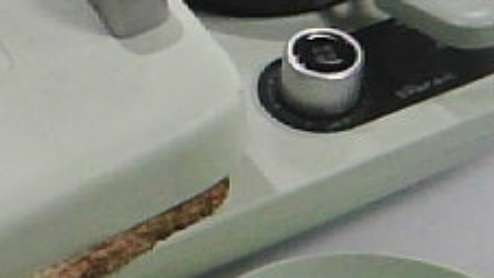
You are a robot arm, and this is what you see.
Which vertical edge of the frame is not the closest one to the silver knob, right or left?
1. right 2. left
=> 2. left
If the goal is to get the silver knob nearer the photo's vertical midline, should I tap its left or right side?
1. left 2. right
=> 2. right
